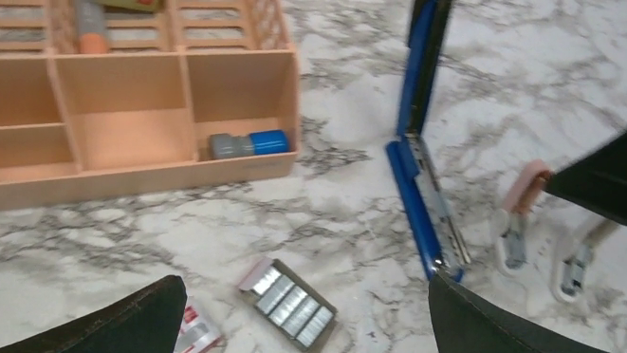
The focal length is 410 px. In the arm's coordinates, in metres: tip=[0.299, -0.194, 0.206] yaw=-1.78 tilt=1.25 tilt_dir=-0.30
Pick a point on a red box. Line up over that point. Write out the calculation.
Red box: pixel (193, 334)
Where the gripper would land: (250, 342)
Offset right in the image: about -0.044 m
Offset up in the image: about 0.003 m
Image right, in the arm's axes = (cos(yaw), sin(yaw)) = (cos(-1.78), sin(-1.78)) = (-0.208, -0.978)
Image up, in the arm's axes = (-sin(yaw), cos(yaw)) = (0.978, -0.208)
Move = offset right * image right + offset up * image up = -0.044 * (-0.208, -0.978) + 0.003 * (0.978, -0.208) = (0.012, 0.042) m
New position = tip + move = (0.299, -0.194) + (0.012, 0.042) = (0.311, -0.152) m
Distance to move = sqrt(0.012^2 + 0.042^2) = 0.044 m
Lined up before the move (within 0.02 m)? 0.044 >= 0.02, so no
